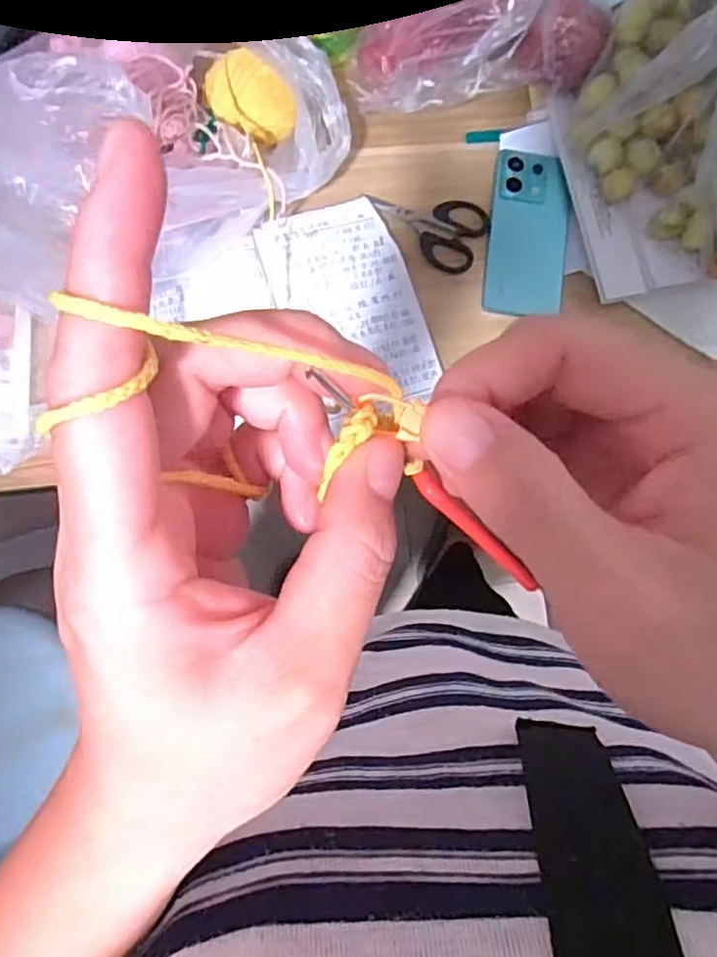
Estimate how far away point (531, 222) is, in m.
0.62
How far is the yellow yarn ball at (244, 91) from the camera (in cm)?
56.8
